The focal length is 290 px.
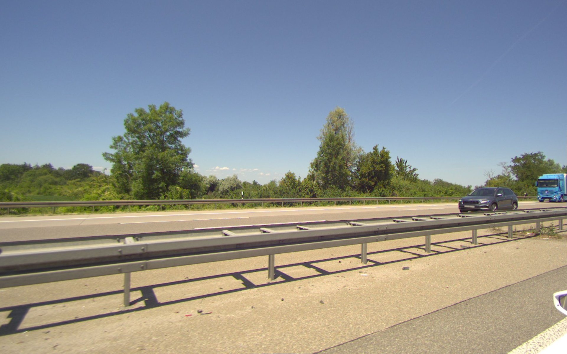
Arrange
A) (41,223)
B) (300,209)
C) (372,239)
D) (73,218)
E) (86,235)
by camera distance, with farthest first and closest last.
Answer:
(300,209)
(73,218)
(41,223)
(86,235)
(372,239)

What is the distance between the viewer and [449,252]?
6356 mm

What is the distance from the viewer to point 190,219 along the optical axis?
13.3 metres

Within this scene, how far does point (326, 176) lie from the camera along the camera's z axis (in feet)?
108

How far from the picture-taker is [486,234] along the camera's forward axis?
28.6 feet

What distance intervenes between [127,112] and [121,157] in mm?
4943

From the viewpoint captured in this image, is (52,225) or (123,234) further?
(52,225)

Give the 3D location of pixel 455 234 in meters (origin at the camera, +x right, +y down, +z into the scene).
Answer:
(5.04, 1.58, 8.63)

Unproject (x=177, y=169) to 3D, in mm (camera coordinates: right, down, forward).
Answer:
(-9688, -860, 26015)

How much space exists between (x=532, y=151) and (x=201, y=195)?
248ft

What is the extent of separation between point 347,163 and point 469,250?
30.7m

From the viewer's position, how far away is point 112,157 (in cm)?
2965

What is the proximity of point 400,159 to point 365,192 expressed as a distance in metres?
19.9

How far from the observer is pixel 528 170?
64.7 metres

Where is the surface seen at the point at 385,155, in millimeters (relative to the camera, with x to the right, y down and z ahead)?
(12284, -2742, 35687)

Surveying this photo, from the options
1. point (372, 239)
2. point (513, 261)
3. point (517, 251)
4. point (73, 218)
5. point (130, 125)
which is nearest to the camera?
point (372, 239)

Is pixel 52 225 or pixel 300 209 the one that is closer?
pixel 52 225

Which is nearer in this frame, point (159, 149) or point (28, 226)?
point (28, 226)

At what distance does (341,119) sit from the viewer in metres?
39.5

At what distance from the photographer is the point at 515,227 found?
34.2 feet

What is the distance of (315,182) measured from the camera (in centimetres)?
3139

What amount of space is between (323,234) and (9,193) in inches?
936

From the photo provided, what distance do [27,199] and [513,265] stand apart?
22029 mm
